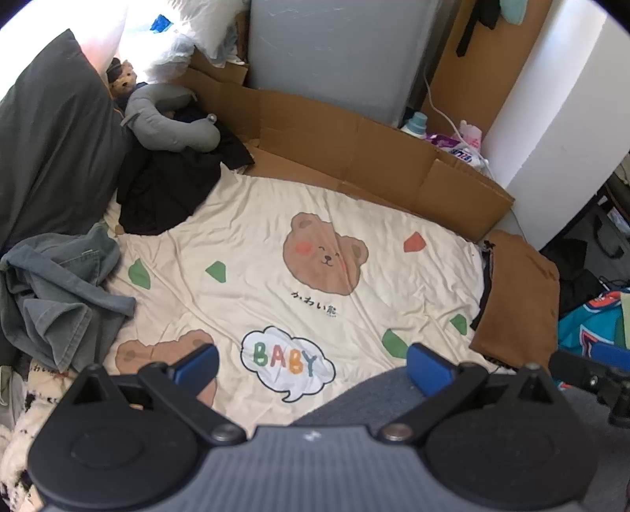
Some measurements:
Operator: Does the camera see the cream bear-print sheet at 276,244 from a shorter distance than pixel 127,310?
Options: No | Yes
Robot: No
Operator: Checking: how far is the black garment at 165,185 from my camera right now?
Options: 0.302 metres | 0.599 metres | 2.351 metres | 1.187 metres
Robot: 0.599 metres
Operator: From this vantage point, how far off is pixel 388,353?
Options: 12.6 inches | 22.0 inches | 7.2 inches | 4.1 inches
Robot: 22.0 inches
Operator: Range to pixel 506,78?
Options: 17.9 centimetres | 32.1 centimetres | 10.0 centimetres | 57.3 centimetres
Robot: 57.3 centimetres
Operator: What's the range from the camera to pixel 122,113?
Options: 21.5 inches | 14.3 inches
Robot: 21.5 inches
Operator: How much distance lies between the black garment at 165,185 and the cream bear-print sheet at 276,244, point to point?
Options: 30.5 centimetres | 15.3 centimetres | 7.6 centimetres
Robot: 30.5 centimetres
